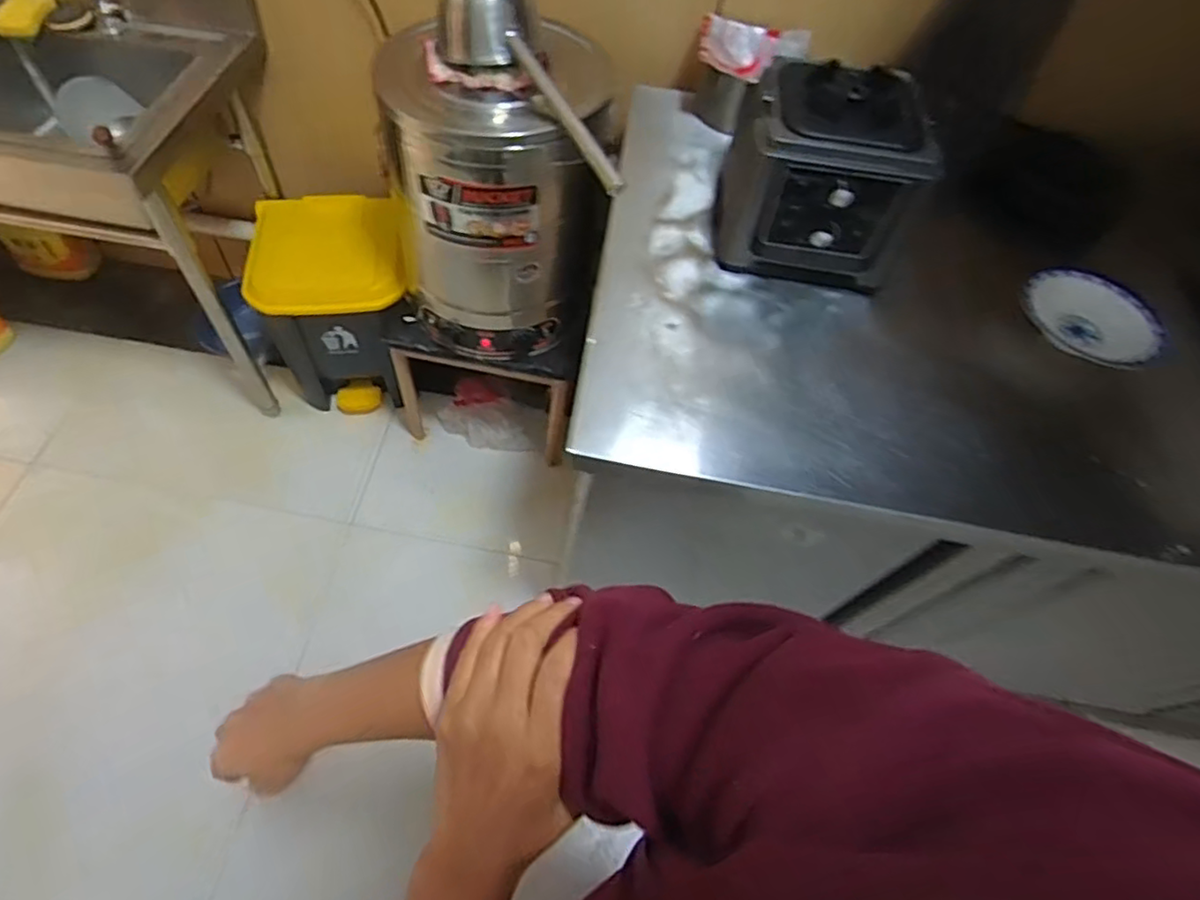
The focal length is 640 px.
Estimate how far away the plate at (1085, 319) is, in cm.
86.8
